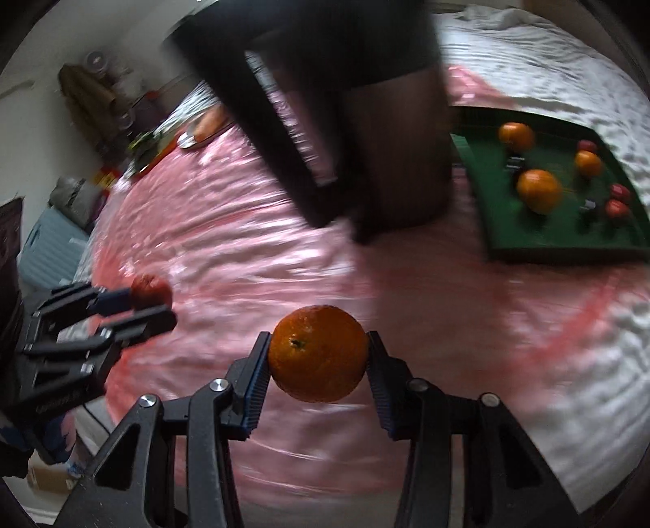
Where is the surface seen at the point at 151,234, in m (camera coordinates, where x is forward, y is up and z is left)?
(0.337, 0.061, 0.269)

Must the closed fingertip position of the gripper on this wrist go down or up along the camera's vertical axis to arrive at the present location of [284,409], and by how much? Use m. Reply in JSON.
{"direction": "down", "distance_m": 0.058}

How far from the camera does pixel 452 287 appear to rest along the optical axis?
16.8 cm

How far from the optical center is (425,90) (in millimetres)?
113

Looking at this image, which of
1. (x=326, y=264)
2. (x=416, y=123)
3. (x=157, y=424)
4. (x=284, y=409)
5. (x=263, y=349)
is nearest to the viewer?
(x=157, y=424)

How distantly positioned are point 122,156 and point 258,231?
2093 mm

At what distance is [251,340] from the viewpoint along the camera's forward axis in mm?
187

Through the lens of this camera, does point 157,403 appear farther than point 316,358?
No

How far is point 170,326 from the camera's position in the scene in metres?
0.134

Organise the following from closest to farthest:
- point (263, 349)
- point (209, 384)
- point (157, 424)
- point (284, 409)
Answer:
point (157, 424)
point (209, 384)
point (263, 349)
point (284, 409)

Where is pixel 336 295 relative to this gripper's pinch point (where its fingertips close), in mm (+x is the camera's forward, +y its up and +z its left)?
(64, 18, -13)

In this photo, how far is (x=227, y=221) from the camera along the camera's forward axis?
27.7 cm

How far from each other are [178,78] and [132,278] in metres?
2.173

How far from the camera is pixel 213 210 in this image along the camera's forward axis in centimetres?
29.7

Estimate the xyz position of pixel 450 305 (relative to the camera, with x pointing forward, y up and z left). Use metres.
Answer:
(0.160, -0.024, -0.094)

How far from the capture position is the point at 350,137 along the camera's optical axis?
14.4 cm

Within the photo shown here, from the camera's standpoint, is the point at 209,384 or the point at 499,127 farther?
the point at 499,127

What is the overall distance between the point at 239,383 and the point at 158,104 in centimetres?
258.1

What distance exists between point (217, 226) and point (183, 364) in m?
0.163

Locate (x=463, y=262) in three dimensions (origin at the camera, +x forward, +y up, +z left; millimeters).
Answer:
(178, 8, -117)

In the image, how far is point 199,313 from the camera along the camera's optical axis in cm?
21.8

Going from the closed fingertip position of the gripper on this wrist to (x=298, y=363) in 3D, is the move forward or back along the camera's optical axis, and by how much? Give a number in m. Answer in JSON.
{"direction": "back", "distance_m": 0.039}

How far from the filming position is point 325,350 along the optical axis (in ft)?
0.294

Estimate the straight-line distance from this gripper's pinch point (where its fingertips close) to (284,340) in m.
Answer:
0.037

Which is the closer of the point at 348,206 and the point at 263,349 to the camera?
the point at 263,349

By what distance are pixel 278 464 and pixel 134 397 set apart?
0.184 metres

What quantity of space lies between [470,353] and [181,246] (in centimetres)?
32.7
